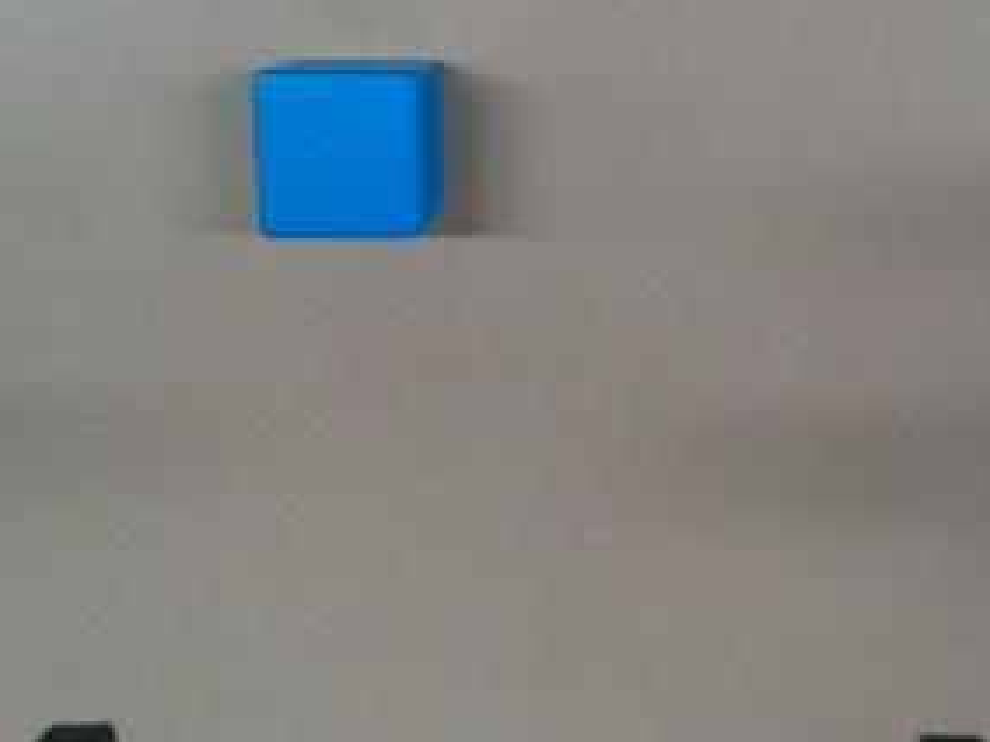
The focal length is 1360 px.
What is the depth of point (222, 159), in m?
0.446
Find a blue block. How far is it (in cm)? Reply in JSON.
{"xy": [344, 127], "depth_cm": 39.4}
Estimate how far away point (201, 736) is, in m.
0.498
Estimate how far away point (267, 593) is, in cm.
48.3
